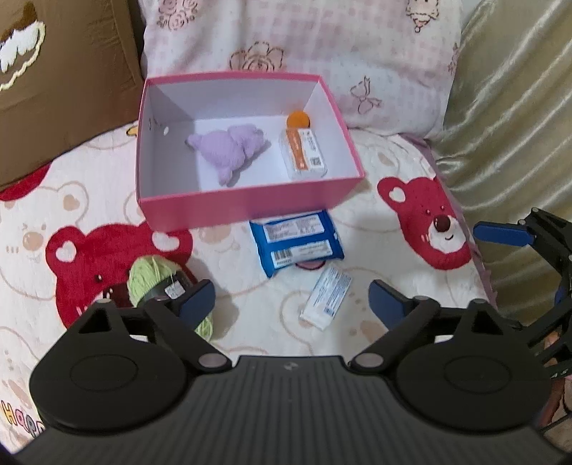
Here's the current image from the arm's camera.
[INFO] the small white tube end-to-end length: 4 inches
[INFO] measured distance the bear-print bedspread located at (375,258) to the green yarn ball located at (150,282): 13 inches
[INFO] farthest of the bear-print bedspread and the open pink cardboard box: the bear-print bedspread
